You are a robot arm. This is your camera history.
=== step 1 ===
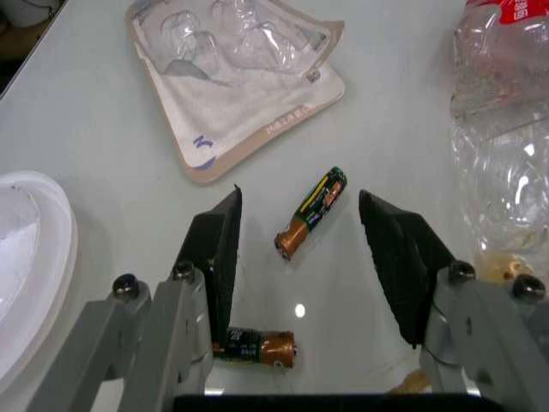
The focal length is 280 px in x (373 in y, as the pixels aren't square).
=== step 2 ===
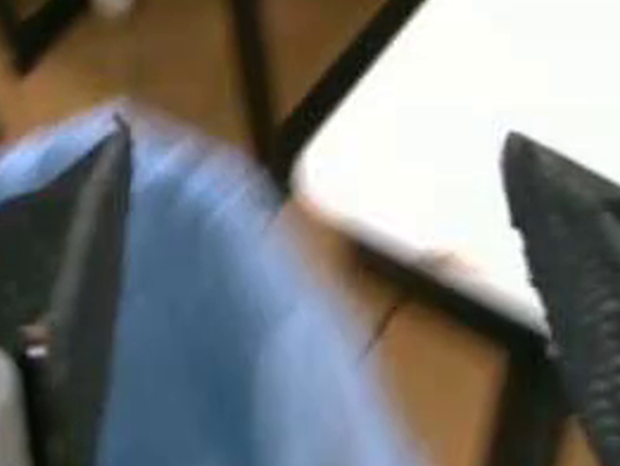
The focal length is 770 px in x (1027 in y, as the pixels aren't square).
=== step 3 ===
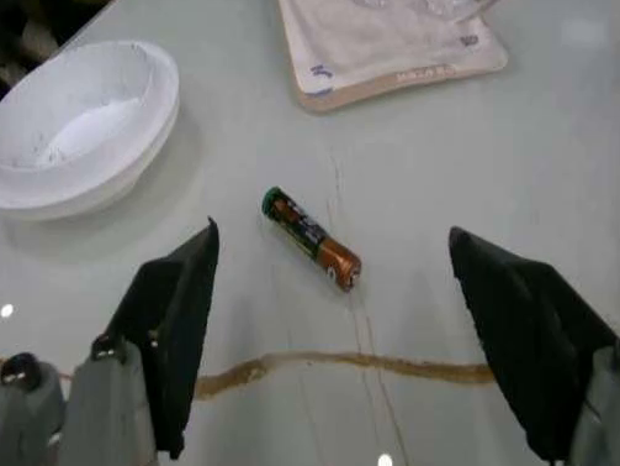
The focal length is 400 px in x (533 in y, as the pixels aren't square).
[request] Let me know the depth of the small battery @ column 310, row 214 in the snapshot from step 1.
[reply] 128 mm.
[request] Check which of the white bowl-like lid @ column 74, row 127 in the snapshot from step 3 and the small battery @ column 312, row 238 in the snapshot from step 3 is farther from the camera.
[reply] The white bowl-like lid.
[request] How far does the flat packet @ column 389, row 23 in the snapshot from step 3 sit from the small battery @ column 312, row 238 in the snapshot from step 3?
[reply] 128 mm.
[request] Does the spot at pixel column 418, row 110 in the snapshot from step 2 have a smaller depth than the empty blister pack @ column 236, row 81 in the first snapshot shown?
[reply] No.
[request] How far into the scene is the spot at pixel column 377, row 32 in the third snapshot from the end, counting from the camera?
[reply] 193 mm.
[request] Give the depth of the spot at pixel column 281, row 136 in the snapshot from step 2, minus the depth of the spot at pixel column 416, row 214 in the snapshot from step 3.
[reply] 1356 mm.
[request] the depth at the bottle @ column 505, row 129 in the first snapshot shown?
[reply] 138 mm.
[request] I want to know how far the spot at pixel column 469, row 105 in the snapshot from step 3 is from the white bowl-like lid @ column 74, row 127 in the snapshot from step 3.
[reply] 193 mm.
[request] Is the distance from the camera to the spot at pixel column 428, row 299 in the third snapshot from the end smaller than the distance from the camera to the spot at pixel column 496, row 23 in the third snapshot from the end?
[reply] Yes.
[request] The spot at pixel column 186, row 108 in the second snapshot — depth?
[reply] 1809 mm.
